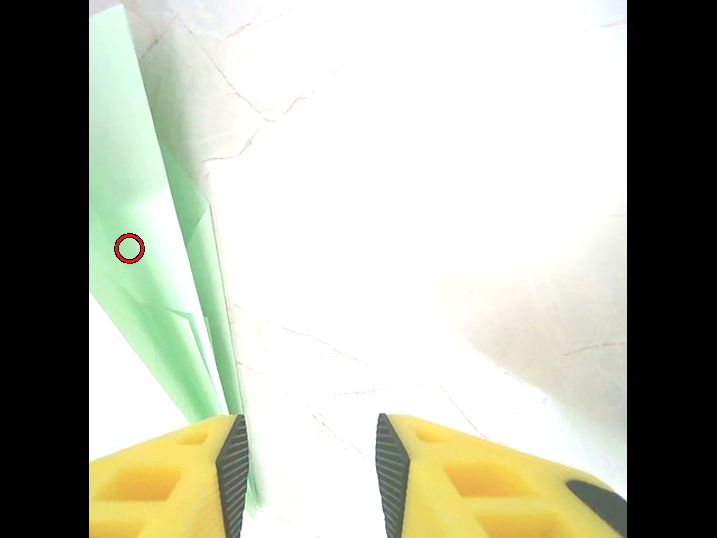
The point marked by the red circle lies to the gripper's left.
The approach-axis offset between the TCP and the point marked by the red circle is 96 mm.
